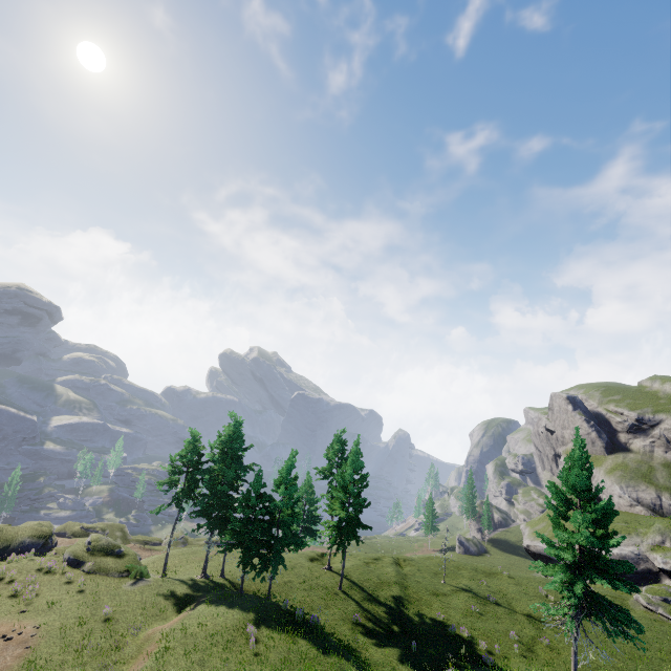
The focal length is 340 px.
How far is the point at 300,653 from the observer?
60.1 ft

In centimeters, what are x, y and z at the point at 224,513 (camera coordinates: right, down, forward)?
(-1003, 1612, 3044)

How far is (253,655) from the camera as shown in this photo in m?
17.2

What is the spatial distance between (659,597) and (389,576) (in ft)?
91.0

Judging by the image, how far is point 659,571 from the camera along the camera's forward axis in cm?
3812

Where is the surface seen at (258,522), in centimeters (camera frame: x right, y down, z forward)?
(-598, 1451, 2602)

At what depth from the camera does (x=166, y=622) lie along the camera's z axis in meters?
22.0

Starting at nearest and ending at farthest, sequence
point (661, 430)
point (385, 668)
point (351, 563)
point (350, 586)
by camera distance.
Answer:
point (385, 668) < point (350, 586) < point (351, 563) < point (661, 430)

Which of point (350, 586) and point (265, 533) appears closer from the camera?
point (265, 533)

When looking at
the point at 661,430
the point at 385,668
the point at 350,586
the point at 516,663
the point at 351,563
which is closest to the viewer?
the point at 385,668

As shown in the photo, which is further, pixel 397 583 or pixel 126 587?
pixel 397 583

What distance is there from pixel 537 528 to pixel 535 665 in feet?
105

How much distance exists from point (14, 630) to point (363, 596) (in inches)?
965

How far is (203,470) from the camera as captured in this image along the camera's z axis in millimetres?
29875

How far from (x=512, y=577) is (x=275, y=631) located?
103 feet

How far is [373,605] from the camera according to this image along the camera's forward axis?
2905 cm

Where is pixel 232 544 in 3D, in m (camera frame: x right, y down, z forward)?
(-7.90, 16.00, 25.67)

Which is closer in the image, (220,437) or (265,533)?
(265,533)

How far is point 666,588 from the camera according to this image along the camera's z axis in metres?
35.2

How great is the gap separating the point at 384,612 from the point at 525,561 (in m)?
52.6

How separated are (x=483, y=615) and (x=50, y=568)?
119ft

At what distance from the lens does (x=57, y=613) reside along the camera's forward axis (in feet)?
71.2

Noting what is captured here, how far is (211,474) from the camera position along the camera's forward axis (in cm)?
3042
